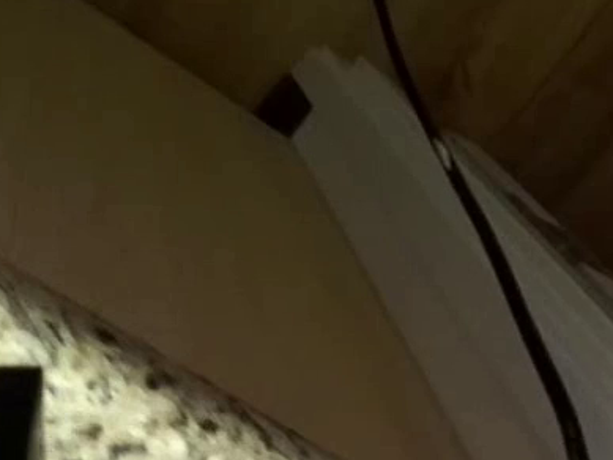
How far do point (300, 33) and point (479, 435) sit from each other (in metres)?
0.641

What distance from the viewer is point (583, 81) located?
3.868ft

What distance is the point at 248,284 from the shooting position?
2.029 ft

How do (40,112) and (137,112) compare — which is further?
(137,112)

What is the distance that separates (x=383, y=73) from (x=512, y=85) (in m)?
0.125

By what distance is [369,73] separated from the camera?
45.75 inches

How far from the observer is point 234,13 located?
113.8 centimetres

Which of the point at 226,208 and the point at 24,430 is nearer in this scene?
the point at 24,430

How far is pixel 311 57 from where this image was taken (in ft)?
3.819

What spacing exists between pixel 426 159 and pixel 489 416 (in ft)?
1.187

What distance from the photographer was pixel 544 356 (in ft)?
1.823

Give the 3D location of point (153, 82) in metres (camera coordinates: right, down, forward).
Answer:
(-0.126, -0.121, 0.947)

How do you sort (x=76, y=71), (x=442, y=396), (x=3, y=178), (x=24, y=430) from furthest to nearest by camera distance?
(x=76, y=71), (x=442, y=396), (x=3, y=178), (x=24, y=430)

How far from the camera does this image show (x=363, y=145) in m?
1.027

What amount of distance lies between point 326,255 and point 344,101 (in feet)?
1.125

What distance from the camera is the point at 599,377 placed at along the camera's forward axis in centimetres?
57.4

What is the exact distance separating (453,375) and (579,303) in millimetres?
78

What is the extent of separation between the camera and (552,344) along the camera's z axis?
0.606 m

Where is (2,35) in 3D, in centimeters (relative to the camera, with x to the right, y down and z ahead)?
(-19.8, -12.7, 74.0)

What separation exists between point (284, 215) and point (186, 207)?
0.512ft

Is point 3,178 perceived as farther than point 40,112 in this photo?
No

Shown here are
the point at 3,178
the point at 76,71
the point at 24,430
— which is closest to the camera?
the point at 24,430

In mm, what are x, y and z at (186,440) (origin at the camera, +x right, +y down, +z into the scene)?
(-39, 68, 369)
